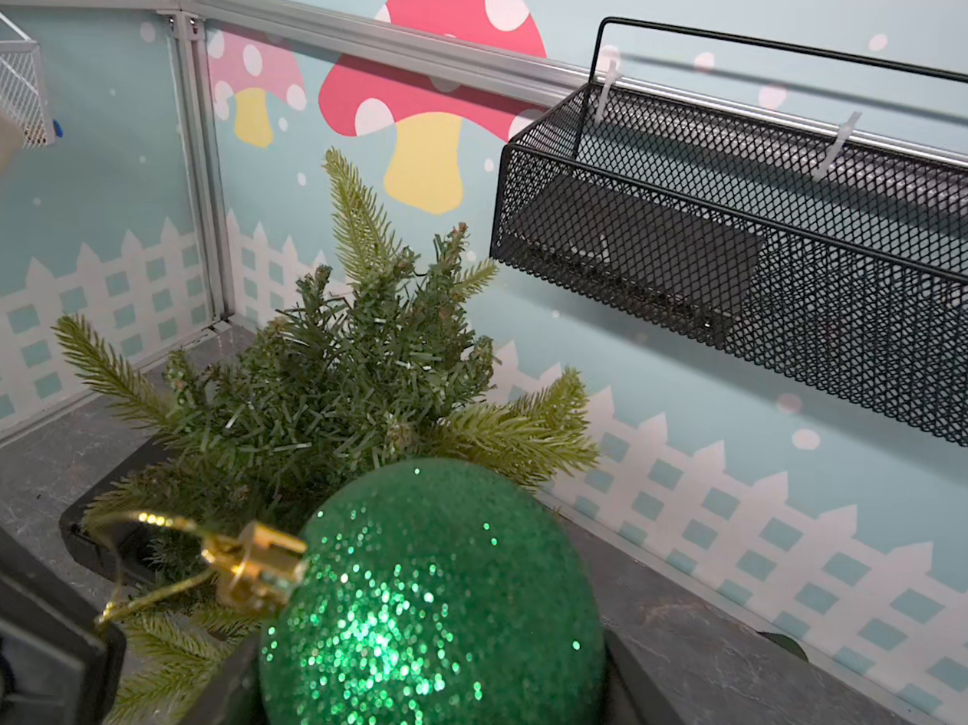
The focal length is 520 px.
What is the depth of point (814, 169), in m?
0.376
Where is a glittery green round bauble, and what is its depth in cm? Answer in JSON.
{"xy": [433, 651], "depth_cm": 6.9}
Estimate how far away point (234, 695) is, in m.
0.072
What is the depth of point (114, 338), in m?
0.753
